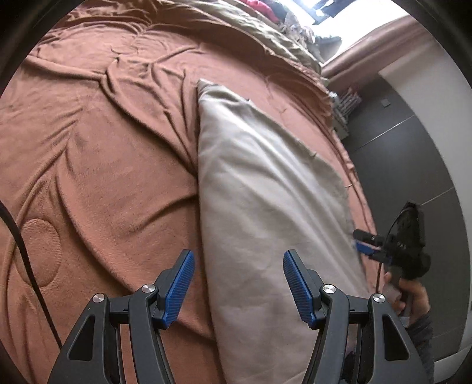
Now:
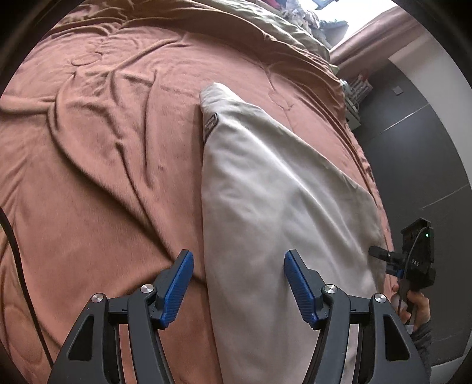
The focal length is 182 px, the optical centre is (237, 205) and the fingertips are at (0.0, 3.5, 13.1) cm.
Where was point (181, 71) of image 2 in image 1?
[202, 73]
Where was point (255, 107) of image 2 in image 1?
[254, 106]
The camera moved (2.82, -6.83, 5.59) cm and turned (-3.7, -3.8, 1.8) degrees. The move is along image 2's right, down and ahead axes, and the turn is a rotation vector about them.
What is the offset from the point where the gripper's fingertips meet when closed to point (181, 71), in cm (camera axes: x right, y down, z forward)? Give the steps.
Match in image 1: (202, 73)
Lens distortion: too large to triangulate
Estimated depth ≈ 21.3 cm
Right of the camera ≈ -8.5 cm
Down from the camera ≈ -20.3 cm
From the fingertips = (right, down, depth) - fingertips = (-8.5, -20.3, 21.3) - (0.0, 3.5, 13.1) = (-8.5, -23.8, 8.2) cm
Between the fingers? no
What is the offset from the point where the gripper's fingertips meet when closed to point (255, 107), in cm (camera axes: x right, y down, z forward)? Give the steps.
Match in image 1: (254, 106)
Lens distortion: too large to triangulate
Estimated depth ≈ 17.0 cm
Right of the camera ≈ 1.9 cm
Down from the camera ≈ -10.2 cm
From the fingertips = (right, down, depth) - fingertips = (1.9, -10.2, 17.0) - (0.0, 3.5, 13.1) = (1.9, -13.7, 3.9) cm
Between the fingers? no
